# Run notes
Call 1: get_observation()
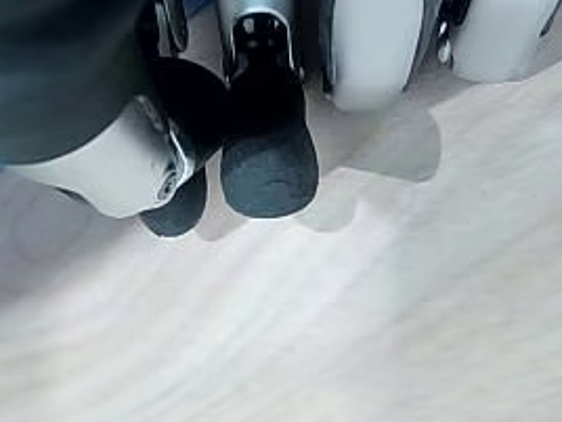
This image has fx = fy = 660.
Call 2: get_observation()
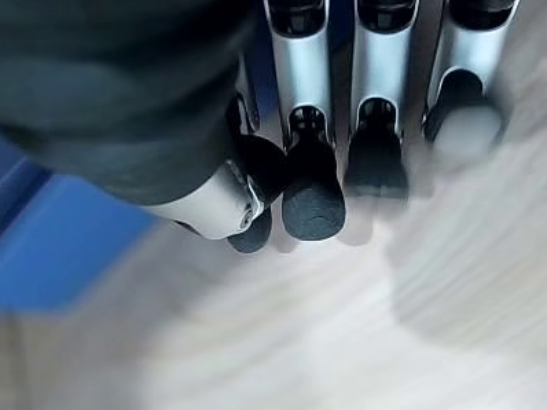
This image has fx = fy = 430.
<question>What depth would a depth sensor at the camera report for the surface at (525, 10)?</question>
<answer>~12.6 centimetres.</answer>
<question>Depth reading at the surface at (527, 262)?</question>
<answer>~12.4 centimetres.</answer>
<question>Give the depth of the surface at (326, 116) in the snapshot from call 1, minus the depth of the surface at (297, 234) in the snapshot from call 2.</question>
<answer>2.7 centimetres.</answer>
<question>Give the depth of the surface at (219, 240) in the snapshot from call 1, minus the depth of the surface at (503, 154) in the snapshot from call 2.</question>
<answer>3.5 centimetres.</answer>
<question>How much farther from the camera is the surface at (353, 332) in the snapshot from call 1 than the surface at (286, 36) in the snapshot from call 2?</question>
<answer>2.9 centimetres.</answer>
